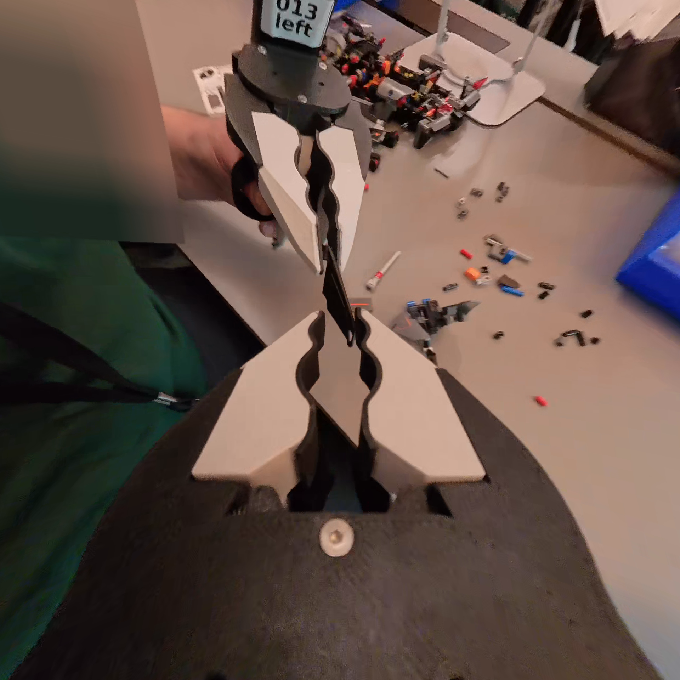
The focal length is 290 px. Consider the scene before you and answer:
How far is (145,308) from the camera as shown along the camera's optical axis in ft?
0.77

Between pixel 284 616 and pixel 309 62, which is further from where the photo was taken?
pixel 309 62

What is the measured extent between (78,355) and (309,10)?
0.25 m

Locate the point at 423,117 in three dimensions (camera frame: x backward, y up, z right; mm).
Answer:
(-400, 312, 117)

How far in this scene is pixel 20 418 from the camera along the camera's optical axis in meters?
0.15

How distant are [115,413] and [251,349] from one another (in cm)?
14.7

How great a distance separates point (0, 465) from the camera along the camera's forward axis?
137 mm

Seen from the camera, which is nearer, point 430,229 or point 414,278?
point 414,278

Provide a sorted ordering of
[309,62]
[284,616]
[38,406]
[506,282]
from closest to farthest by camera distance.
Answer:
[284,616]
[38,406]
[309,62]
[506,282]

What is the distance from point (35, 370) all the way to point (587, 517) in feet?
1.35

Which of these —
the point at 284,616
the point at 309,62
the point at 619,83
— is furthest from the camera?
the point at 619,83

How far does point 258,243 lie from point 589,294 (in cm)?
38.8

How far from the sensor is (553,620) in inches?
1.61

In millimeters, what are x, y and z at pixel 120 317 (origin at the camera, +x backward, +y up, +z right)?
(-212, 17, -162)

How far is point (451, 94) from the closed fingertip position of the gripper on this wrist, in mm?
456

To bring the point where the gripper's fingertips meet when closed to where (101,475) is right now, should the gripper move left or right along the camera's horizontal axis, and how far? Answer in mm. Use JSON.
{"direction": "left", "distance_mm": 145}

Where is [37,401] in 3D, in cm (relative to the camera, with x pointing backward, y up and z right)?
(-15.5, -3.3, -16.5)

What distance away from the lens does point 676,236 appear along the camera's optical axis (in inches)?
11.50

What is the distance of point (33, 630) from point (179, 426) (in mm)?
173

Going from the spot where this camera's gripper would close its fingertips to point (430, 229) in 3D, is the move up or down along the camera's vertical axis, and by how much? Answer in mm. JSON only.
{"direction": "up", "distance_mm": 123}

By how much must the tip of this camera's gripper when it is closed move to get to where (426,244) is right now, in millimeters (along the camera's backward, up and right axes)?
(-194, 101, 104)

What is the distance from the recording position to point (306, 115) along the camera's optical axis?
0.18 m

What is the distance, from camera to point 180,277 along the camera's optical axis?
36.7 centimetres

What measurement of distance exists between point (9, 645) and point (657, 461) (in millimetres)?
462

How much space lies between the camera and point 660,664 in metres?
0.21

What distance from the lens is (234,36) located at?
0.49 metres
